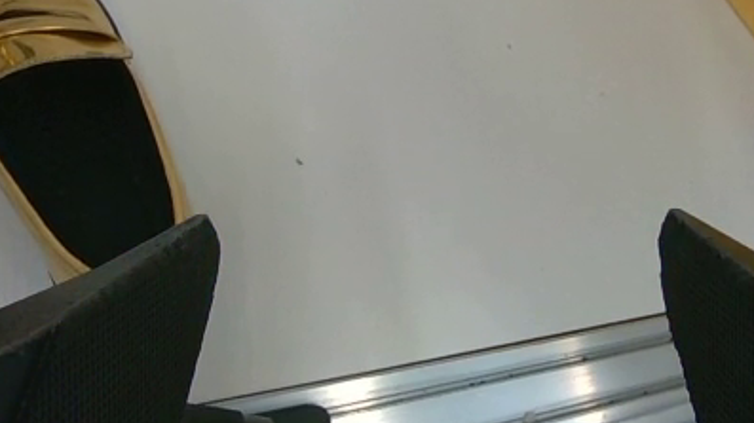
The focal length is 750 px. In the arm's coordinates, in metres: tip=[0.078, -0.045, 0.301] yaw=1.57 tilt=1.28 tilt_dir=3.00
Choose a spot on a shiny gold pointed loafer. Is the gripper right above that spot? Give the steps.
Shiny gold pointed loafer: at (2, 50)
Spot straight below the gripper: (216, 344)
Offset right in the image ~ -0.117 m
Offset up in the image ~ 0.117 m
Image right, in the arm's axes = (cos(yaw), sin(yaw)) = (cos(1.57), sin(1.57)) = (0.001, 1.000)
Image up, in the arm's axes = (-sin(yaw), cos(yaw)) = (-1.000, 0.001)
Move = offset right * image right + offset up * image up = -0.117 * (0.001, 1.000) + 0.117 * (-1.000, 0.001) = (-0.117, -0.117) m
Goal = tip + move = (0.078, -0.045) + (-0.117, -0.117) = (-0.039, -0.162) m
Distance to move = sqrt((-0.117)**2 + (-0.117)**2) = 0.165 m
Lined up (within 0.02 m)? 0.165 >= 0.02, so no
